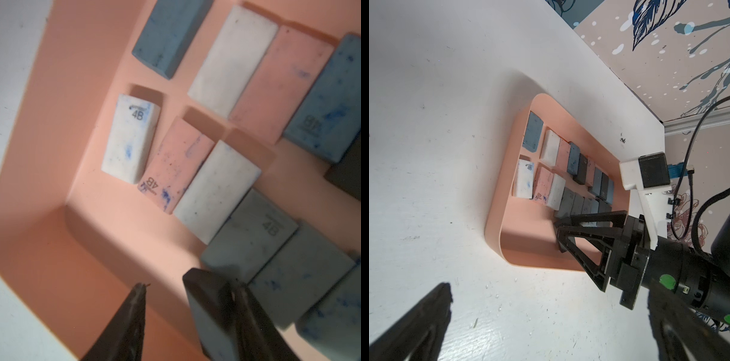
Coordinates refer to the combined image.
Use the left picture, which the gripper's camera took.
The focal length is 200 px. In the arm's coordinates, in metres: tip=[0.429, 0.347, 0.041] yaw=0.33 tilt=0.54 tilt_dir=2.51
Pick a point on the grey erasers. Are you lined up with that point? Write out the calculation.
Grey erasers: at (249, 237)
Spot straight below the gripper: (191, 294)
Error right in the picture ≈ 0.026 m
Error up in the picture ≈ 0.025 m
Picture right, in the arm's axes = (cos(yaw), sin(yaw)) = (cos(0.33), sin(0.33)) = (0.946, 0.324)
Picture up, in the arm's axes = (-sin(yaw), cos(yaw)) = (-0.324, 0.946)
Move = error right * picture right + error up * picture up = 0.026 * (0.946, 0.324) + 0.025 * (-0.324, 0.946) = (0.016, 0.032) m
New position = tip + move = (0.429, 0.347) + (0.016, 0.032) = (0.445, 0.379) m
Distance to move = sqrt(0.016^2 + 0.032^2) = 0.036 m
Lined up (within 0.02 m)? 0.036 >= 0.02, so no
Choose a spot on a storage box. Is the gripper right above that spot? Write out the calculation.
Storage box: at (34, 244)
Spot straight below the gripper: (191, 294)
Error right in the picture ≈ -0.102 m
Error up in the picture ≈ 0.012 m
Picture right, in the arm's axes = (cos(yaw), sin(yaw)) = (cos(0.33), sin(0.33)) = (0.946, 0.324)
Picture up, in the arm's axes = (-sin(yaw), cos(yaw)) = (-0.324, 0.946)
Move = error right * picture right + error up * picture up = -0.102 * (0.946, 0.324) + 0.012 * (-0.324, 0.946) = (-0.100, -0.022) m
New position = tip + move = (0.429, 0.347) + (-0.100, -0.022) = (0.329, 0.325) m
Distance to move = sqrt((-0.100)^2 + (-0.022)^2) = 0.102 m
Lined up (within 0.02 m)? 0.102 >= 0.02, so no
